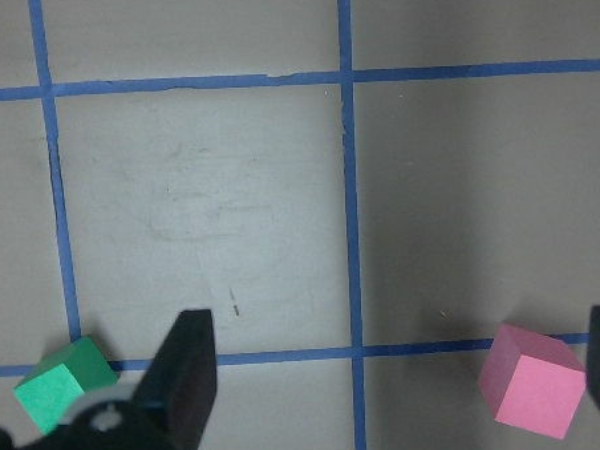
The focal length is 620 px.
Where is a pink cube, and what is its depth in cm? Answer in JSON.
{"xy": [532, 376], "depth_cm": 49.5}
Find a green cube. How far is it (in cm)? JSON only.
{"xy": [75, 369], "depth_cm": 50.2}
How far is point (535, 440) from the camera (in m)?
0.567
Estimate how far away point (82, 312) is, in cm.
53.0
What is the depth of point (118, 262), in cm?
52.4
